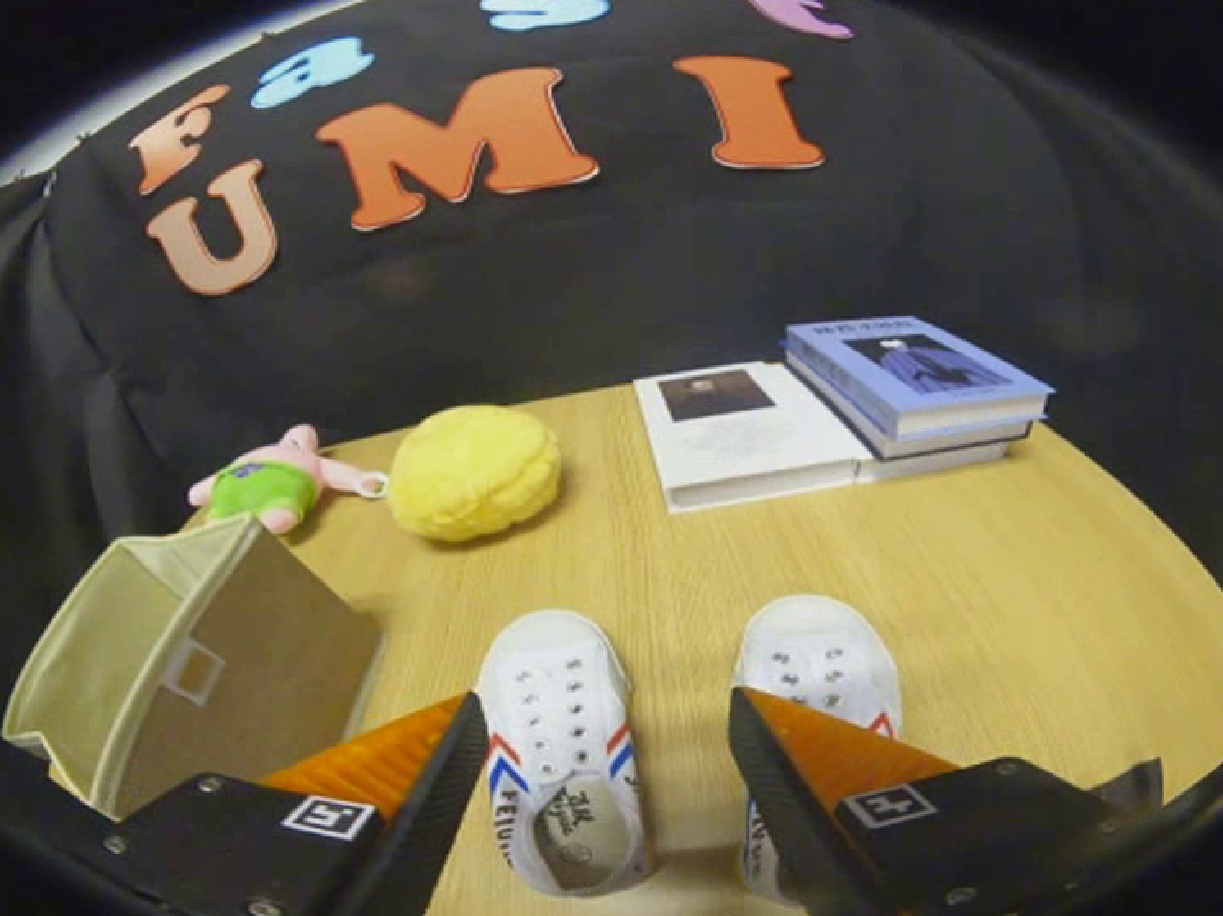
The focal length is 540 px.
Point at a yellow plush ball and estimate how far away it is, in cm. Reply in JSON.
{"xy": [474, 472], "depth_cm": 40.8}
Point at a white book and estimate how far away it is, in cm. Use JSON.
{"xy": [751, 443], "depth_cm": 46.6}
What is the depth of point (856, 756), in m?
0.098
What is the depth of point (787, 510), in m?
0.417
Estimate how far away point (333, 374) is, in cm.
77.5
